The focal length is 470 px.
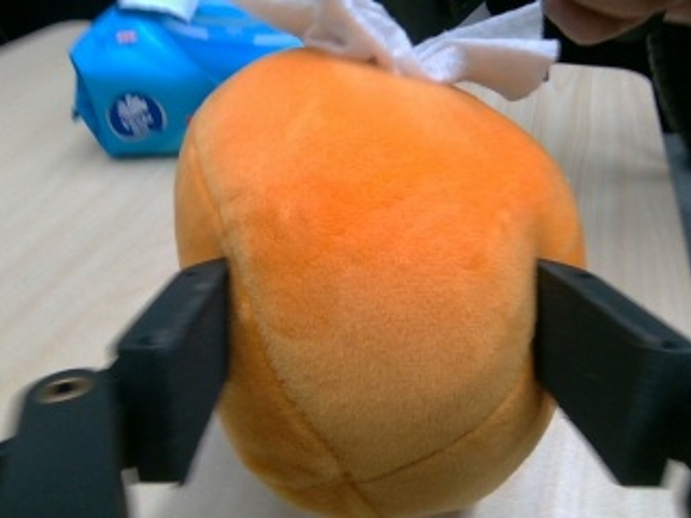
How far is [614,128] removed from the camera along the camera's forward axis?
12.22 inches

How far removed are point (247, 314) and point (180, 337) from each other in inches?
0.62

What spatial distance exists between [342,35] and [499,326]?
0.071m

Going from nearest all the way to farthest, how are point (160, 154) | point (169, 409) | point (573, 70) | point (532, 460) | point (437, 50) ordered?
point (169, 409), point (437, 50), point (532, 460), point (160, 154), point (573, 70)

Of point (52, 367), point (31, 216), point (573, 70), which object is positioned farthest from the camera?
point (573, 70)

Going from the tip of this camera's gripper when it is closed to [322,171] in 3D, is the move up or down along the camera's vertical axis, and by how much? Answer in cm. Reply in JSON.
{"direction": "up", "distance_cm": 2.3}

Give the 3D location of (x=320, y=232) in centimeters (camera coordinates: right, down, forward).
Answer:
(-0.4, -0.5, 7.9)

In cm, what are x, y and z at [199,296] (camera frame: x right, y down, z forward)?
(-2.3, 0.6, 7.3)

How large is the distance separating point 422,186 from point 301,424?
4.5 centimetres

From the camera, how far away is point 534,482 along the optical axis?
0.499 ft

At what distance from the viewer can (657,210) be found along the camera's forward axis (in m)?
0.249

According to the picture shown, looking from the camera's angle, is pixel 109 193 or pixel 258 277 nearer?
pixel 258 277

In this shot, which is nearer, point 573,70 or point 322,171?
point 322,171

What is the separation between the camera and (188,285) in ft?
0.251

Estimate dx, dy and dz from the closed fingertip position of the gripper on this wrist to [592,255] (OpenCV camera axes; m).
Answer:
(0.111, -0.009, 0.112)

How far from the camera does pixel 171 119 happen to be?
0.281 meters

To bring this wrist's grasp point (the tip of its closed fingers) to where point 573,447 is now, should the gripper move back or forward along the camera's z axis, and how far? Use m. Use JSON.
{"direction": "forward", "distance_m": 0.046}

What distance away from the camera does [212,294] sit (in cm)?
7.5

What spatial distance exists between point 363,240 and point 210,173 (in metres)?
0.033

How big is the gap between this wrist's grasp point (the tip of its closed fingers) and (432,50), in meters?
0.067

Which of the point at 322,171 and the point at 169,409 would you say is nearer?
the point at 169,409

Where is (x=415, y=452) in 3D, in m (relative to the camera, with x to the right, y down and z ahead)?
(0.011, 0.031, 0.075)

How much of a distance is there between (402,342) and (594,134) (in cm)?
29.3

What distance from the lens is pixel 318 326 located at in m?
0.075

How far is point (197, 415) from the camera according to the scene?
70mm

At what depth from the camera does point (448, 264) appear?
78 millimetres

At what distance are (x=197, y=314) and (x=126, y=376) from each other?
1.3cm
